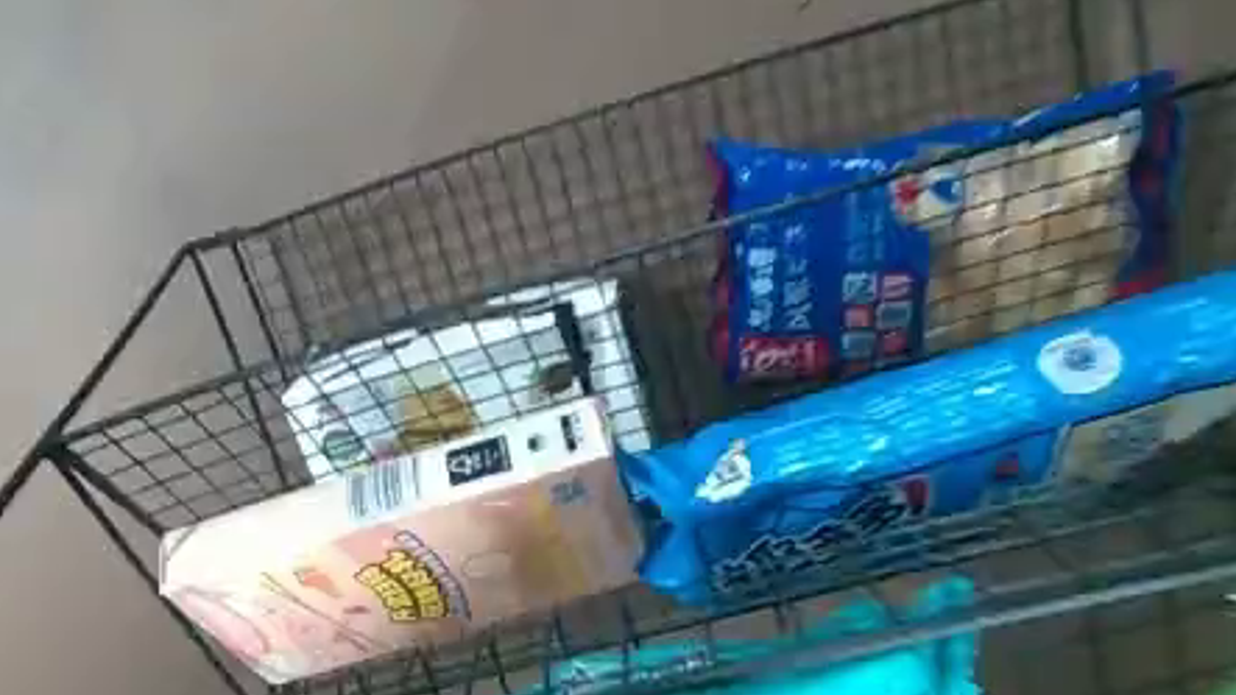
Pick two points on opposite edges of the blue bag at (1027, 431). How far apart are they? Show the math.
Actual size ≈ 4.6 cm
Opposite edges: (999, 339), (1043, 484)
Size in the image = √((1043 - 999)² + (484 - 339)²) = 152 px
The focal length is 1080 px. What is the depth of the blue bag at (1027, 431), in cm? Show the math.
Distance = focal length × actual size / size in the image = 1080 × 4.6 / 152 = 32.7 cm
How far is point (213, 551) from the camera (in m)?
0.351
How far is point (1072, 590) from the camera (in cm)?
14.6
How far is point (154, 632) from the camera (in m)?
0.585
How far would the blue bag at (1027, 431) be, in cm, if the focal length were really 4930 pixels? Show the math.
Distance = focal length × actual size / size in the image = 4930 × 4.6 / 152 = 149.2 cm
